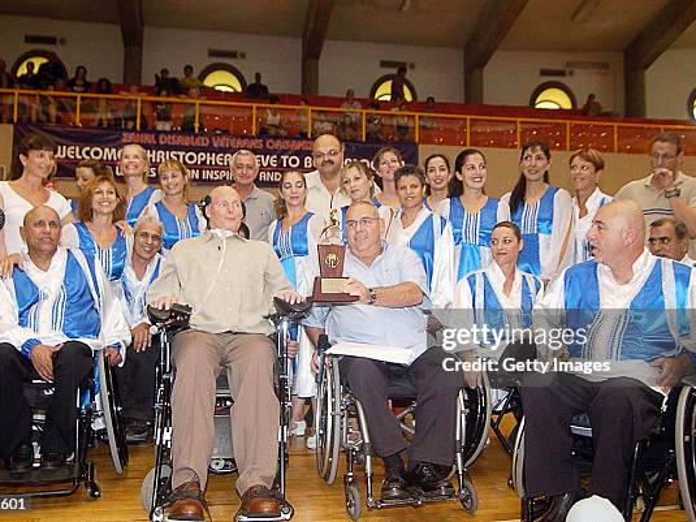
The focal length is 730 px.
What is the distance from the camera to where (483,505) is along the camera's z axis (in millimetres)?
2823

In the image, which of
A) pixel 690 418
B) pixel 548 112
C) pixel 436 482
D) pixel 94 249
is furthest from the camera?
pixel 548 112

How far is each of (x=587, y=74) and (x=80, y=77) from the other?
30.2ft

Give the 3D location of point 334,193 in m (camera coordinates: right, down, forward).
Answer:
(-0.08, -0.39, 4.28)

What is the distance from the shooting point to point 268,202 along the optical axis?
14.8 ft

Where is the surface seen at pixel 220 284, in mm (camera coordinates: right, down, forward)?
(-517, 95, 2978)

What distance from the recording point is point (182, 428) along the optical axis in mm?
2504

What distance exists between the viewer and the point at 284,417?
266cm

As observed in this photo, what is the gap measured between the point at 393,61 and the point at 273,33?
227 centimetres

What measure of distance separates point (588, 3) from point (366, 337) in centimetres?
1083

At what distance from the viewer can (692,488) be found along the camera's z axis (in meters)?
2.17

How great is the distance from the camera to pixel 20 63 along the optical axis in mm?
12414

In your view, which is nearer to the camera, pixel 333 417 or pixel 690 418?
pixel 690 418

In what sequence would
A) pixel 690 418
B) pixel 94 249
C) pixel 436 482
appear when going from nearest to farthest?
pixel 690 418 → pixel 436 482 → pixel 94 249

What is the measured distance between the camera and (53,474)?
107 inches

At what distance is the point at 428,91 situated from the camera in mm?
13806

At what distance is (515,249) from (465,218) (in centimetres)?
61

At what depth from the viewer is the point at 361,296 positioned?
2.89m

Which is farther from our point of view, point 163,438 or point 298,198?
point 298,198

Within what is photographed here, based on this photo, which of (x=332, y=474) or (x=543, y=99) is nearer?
(x=332, y=474)

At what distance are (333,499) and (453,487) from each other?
47 cm

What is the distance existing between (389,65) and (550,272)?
1043 centimetres

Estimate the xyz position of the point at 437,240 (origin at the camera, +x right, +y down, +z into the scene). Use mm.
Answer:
(434, -101, 3539)
